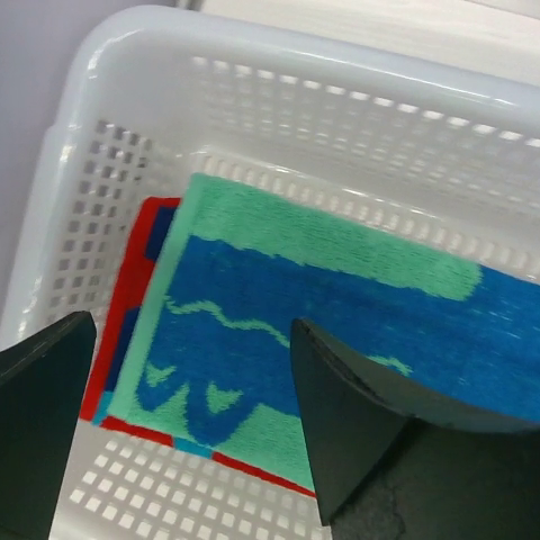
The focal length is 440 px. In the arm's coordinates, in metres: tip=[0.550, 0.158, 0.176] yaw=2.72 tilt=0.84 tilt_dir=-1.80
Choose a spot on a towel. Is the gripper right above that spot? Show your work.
Towel: at (253, 261)
Going straight down, the gripper lands at: (228, 299)
Offset right in the picture ≈ 0.012 m
Offset up in the picture ≈ 0.020 m
Picture right, in the arm's axes = (cos(yaw), sin(yaw)) = (cos(2.72), sin(2.72)) = (-0.912, 0.409)
Picture up, in the arm's axes = (-sin(yaw), cos(yaw)) = (-0.409, -0.912)
Move = offset right × picture right + offset up × picture up = 0.012 × (-0.912, 0.409) + 0.020 × (-0.409, -0.912) = (-0.019, -0.013) m
Target = tip + move = (0.550, 0.158) + (-0.019, -0.013) = (0.531, 0.145) m
Length of the move = √((-0.019)² + (-0.013)²) = 0.023 m
Lined up (within 0.02 m)? 0.023 ≥ 0.02, so no
